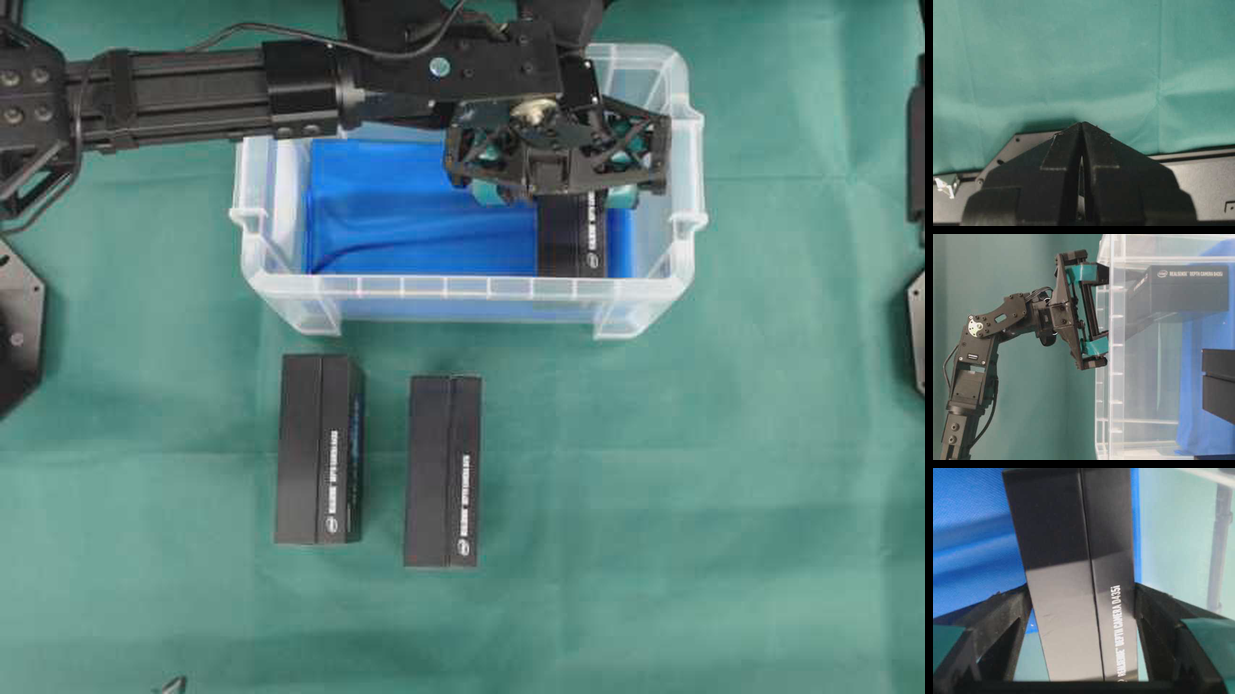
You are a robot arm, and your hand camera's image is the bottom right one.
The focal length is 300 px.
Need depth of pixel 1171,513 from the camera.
Around 241mm.
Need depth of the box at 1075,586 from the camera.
Around 146mm.
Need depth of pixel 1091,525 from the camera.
Around 133mm.
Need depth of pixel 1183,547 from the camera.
Around 256mm.
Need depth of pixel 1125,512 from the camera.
Around 132mm.
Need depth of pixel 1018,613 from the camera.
Around 149mm.
